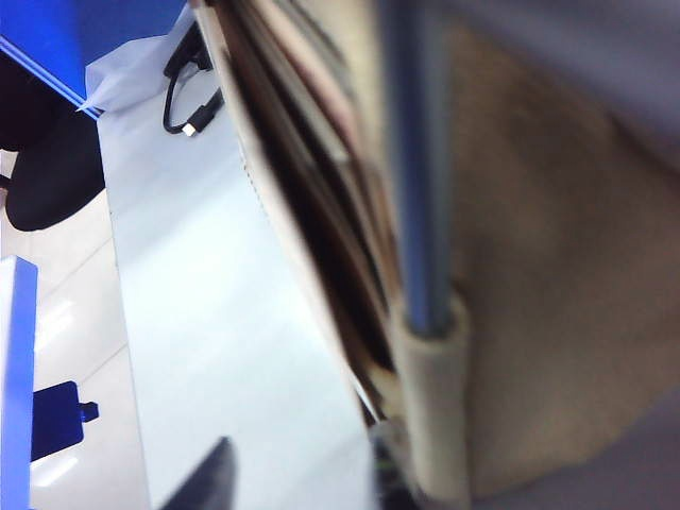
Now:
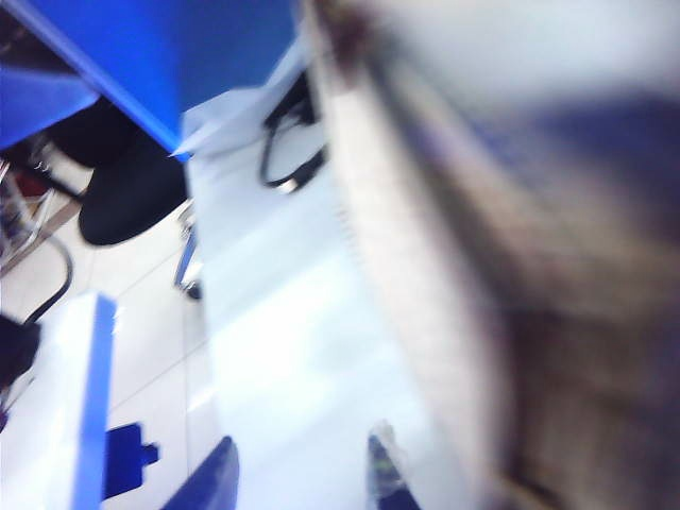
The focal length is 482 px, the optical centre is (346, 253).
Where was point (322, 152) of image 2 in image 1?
[219, 93]
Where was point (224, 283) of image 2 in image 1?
[133, 226]
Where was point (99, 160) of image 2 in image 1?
[22, 144]
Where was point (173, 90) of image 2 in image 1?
[72, 47]
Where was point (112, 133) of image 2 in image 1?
[31, 112]
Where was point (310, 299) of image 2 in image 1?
[210, 227]
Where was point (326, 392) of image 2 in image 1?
[223, 303]
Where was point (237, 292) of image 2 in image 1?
[145, 233]
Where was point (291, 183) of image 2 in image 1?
[192, 125]
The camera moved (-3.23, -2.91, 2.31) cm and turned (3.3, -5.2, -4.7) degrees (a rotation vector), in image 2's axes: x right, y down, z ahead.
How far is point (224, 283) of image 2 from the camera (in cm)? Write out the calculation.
Match in image 1: (133, 226)
Lens distortion: small
Without the rotation = (133, 226) rotated by (-3.3, 5.2, 4.7) degrees = (185, 239)
Disparity in y = 239 − 283 = -44 px
Pixels from centre = 239 − 253 = -14 px
Depth = (focal length × move down − pixels from centre × move ahead) ÷ disparity = (482 × (-2.91) − (-14) × 2.31) ÷ (-44) = (-1402.62 − (-32.34)) ÷ (-44) = -1370.28 ÷ (-44) = 31.1 cm
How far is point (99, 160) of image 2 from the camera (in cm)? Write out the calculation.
Match in image 1: (22, 144)
Lens distortion: small
Without the rotation = (22, 144) rotated by (-3.3, 5.2, 4.7) degrees = (93, 155)
Disparity in x = 93 − 99 = -6 px, too small to triangulate
Estimated depth ≈ 158.9 cm
